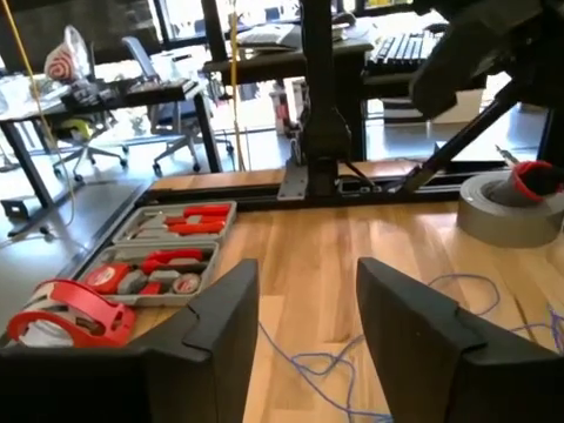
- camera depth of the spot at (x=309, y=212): 71.9cm
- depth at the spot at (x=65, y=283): 46.3cm
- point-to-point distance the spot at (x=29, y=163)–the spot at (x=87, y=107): 113.5cm
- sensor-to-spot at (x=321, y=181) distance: 70.7cm
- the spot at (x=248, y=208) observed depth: 74.5cm
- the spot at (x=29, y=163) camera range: 285.4cm
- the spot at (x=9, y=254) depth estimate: 251.5cm
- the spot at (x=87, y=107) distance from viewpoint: 213.0cm
